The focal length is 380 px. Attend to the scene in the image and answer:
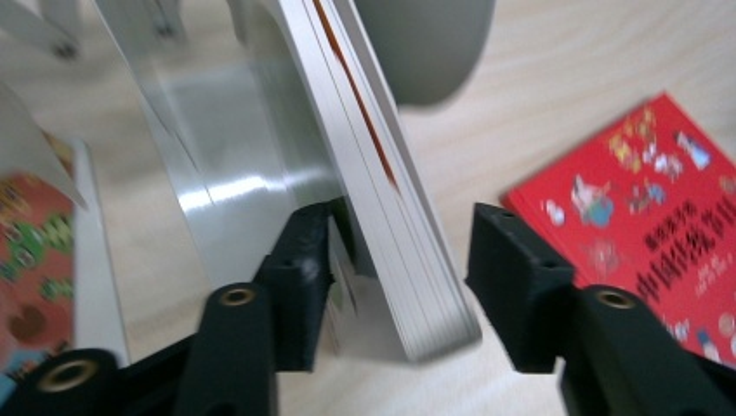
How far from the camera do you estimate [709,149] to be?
270mm

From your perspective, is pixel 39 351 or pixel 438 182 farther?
pixel 438 182

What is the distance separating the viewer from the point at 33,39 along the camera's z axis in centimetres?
16.6

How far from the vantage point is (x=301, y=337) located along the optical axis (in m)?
0.07

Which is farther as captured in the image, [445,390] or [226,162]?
[226,162]

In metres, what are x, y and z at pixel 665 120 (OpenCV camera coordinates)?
(0.218, -0.065, 0.274)

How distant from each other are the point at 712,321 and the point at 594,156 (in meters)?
0.12

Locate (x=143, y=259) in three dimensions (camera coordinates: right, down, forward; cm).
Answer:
(-11.1, 2.5, 18.6)

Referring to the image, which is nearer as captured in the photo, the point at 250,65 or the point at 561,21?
the point at 250,65

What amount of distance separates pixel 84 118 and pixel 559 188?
280 millimetres

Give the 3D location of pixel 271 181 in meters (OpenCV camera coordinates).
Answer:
(-0.054, -0.015, 0.212)

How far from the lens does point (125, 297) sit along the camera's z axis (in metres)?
0.18

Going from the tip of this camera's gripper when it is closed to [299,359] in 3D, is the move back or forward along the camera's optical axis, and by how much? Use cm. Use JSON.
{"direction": "back", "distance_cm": 3.7}

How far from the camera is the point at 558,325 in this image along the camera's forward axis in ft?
0.25

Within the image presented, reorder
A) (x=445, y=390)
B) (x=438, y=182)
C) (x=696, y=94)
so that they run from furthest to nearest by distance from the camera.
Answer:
(x=696, y=94)
(x=438, y=182)
(x=445, y=390)

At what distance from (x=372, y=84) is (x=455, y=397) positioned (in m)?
0.16

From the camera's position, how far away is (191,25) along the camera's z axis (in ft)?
0.79

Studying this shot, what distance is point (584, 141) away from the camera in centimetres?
26.6

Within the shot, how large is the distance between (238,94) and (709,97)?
0.37 m

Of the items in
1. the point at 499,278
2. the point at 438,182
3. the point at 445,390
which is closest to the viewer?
the point at 499,278

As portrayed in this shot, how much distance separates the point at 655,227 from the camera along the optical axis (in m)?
0.24

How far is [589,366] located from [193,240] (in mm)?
182

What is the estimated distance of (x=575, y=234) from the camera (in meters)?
0.22

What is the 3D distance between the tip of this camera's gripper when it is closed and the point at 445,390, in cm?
11.7

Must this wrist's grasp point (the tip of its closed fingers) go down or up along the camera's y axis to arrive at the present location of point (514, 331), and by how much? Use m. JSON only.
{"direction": "down", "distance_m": 0.019}

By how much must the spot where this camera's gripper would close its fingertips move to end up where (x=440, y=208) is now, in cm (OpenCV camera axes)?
(3.3, -0.7, 11.2)

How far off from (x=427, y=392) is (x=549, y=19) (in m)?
0.30
